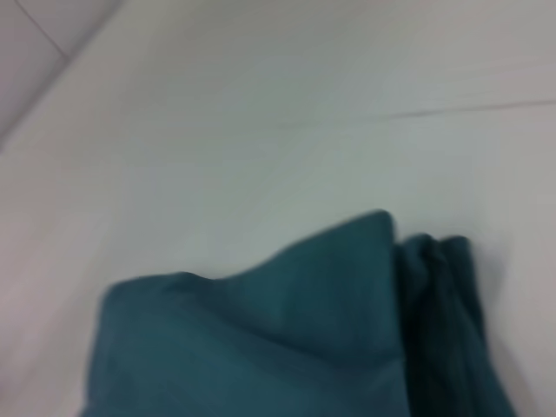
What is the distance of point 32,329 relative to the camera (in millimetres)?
477

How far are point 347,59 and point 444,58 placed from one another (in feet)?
0.334

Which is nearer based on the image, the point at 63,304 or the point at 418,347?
the point at 418,347

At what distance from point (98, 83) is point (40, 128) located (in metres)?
0.109

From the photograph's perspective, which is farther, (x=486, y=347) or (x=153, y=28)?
(x=153, y=28)

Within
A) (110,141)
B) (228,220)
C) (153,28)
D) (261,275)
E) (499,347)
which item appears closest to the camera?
(499,347)

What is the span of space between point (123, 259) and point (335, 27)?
0.323 m

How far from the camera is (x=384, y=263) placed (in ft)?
1.044

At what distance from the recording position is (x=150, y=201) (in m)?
0.521

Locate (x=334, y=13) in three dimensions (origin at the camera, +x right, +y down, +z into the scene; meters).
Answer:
(0.056, -0.216, 0.583)

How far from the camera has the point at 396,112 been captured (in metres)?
0.429

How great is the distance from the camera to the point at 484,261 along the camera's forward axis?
309 millimetres

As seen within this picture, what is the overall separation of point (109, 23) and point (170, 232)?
641 mm

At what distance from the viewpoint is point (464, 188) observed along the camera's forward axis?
34.9 centimetres

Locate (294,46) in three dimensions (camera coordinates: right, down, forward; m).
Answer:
(0.013, -0.179, 0.580)

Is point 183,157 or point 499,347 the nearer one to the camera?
point 499,347

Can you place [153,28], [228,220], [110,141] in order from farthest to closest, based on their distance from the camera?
[153,28] → [110,141] → [228,220]

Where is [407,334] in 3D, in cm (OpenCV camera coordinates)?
(6.9, 7.0, 29.6)

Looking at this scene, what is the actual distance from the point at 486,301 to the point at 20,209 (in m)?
0.565

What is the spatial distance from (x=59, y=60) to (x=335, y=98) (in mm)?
647

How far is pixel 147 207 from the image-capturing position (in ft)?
1.698

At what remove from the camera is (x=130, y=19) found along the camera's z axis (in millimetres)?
915

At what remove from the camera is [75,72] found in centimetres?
87.8
